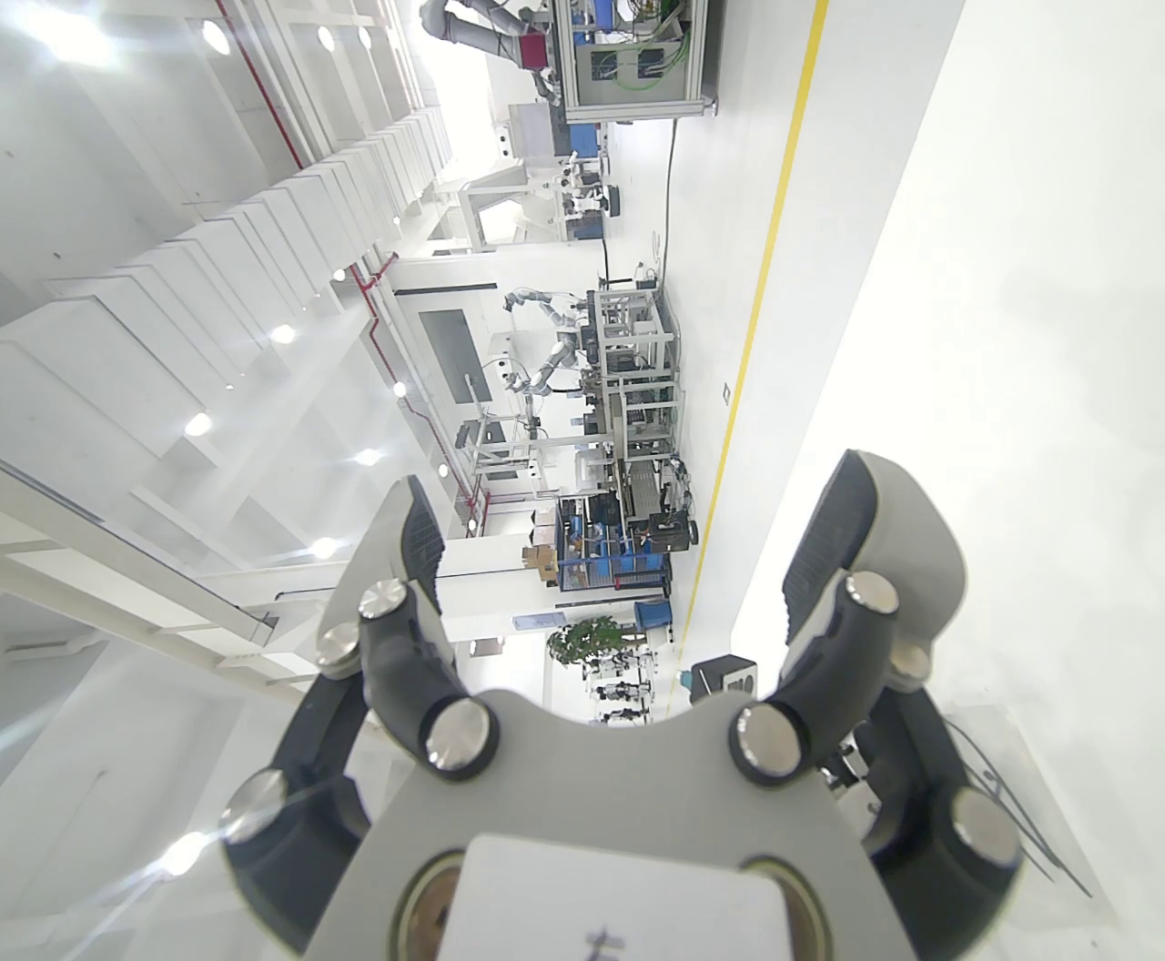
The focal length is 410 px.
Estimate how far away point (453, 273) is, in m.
6.019
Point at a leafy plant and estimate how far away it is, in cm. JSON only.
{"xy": [596, 635], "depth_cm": 564.5}
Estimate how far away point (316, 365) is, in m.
4.481
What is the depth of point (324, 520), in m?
5.200
